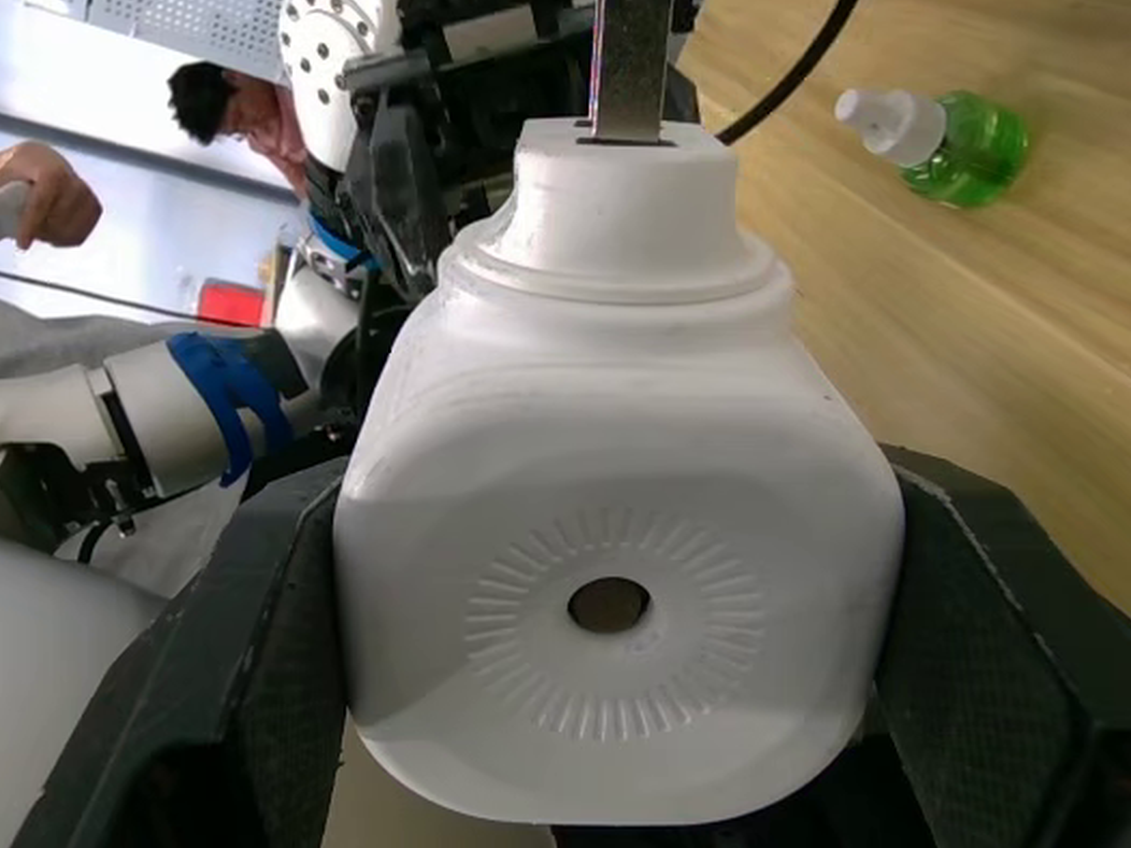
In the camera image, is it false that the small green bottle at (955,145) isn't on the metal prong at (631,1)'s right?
yes
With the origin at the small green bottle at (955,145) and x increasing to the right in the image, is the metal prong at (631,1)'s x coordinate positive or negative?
negative
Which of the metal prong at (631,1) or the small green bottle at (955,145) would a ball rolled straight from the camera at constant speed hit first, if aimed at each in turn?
the metal prong
